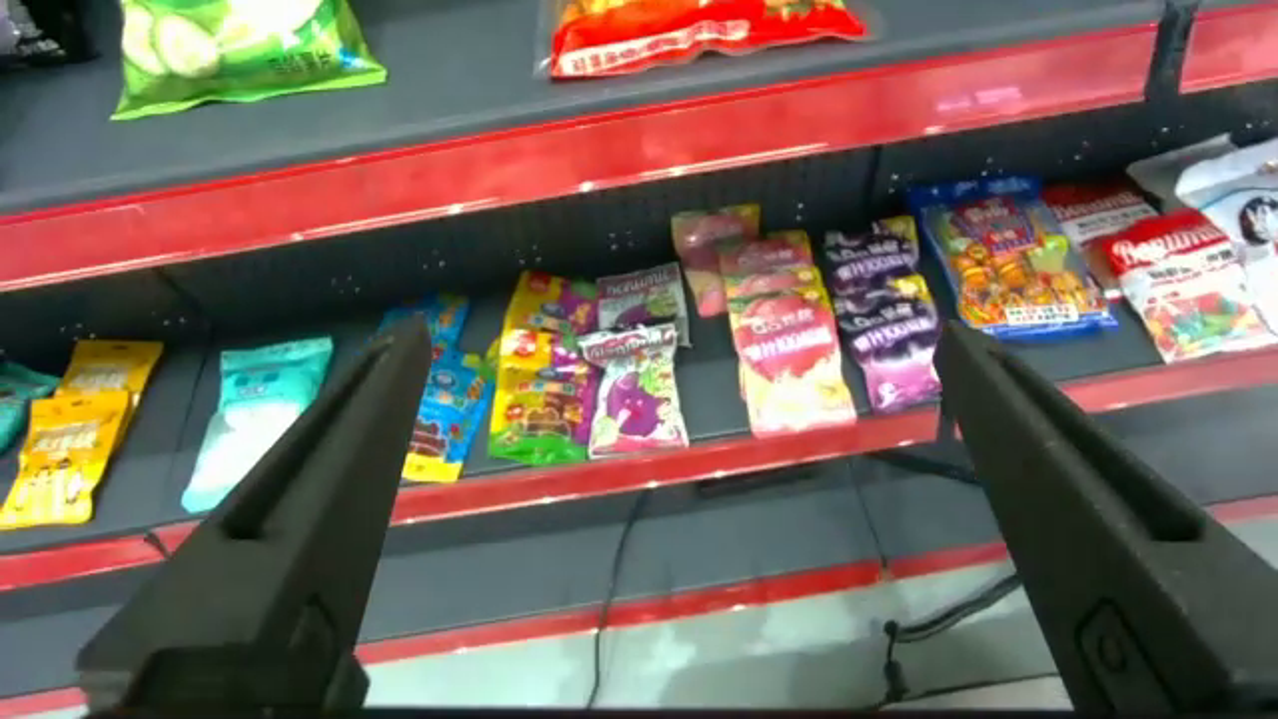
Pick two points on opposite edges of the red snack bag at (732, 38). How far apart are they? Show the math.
Real size ≈ 17.6 cm
Edges: (554, 38), (865, 38)
Size in the image = 865 - 554 = 311 px
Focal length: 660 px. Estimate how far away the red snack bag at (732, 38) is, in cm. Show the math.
Distance = focal length * real size / size in the image = 660 * 17.6 / 311 = 37.4 cm
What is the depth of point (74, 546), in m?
0.714
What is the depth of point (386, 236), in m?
0.802
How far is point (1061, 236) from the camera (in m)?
0.768
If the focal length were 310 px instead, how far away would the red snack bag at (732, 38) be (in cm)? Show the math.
Distance = focal length * real size / size in the image = 310 * 17.6 / 311 = 17.5 cm
